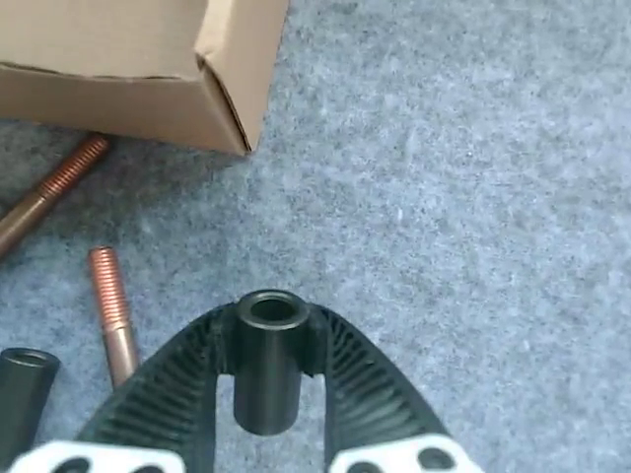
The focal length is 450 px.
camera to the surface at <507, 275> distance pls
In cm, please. 15.5 centimetres.
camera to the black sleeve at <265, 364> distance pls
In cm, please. 10.9 centimetres.
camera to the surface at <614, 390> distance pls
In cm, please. 14.9 centimetres.
